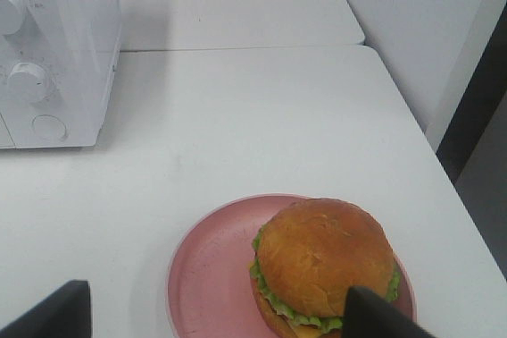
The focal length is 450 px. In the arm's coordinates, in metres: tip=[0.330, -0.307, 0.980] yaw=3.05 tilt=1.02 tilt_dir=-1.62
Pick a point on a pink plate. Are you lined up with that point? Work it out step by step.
Pink plate: pixel (213, 313)
Spot straight below the gripper: below the image
Gap right in the image ≈ -0.017 m
Gap up in the image ≈ 0.112 m
Image right, in the arm's axes = (cos(yaw), sin(yaw)) = (cos(3.05), sin(3.05)) = (-0.996, 0.091)
Image up, in the arm's axes = (-sin(yaw), cos(yaw)) = (-0.091, -0.996)
Move = gap right · image right + gap up · image up = -0.017 · (-0.996, 0.091) + 0.112 · (-0.091, -0.996) = (0.007, -0.113) m
New position = tip + move = (0.330, -0.307) + (0.007, -0.113) = (0.337, -0.420) m
Distance to move = √(0.007² + (-0.113)²) = 0.113 m
Lined up (within 0.02 m)? 0.113 ≥ 0.02, so no
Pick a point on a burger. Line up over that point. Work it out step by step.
Burger: pixel (321, 266)
Spot straight below the gripper: below the image
Gap right in the image ≈ 0.064 m
Gap up in the image ≈ 0.104 m
Image right, in the arm's axes = (cos(yaw), sin(yaw)) = (cos(3.05), sin(3.05)) = (-0.996, 0.091)
Image up, in the arm's axes = (-sin(yaw), cos(yaw)) = (-0.091, -0.996)
Move = gap right · image right + gap up · image up = 0.064 · (-0.996, 0.091) + 0.104 · (-0.091, -0.996) = (-0.073, -0.098) m
New position = tip + move = (0.330, -0.307) + (-0.073, -0.098) = (0.257, -0.405) m
Distance to move = √((-0.073)² + (-0.098)²) = 0.122 m
Lined up already (within 0.02 m)? 0.122 ≥ 0.02, so no
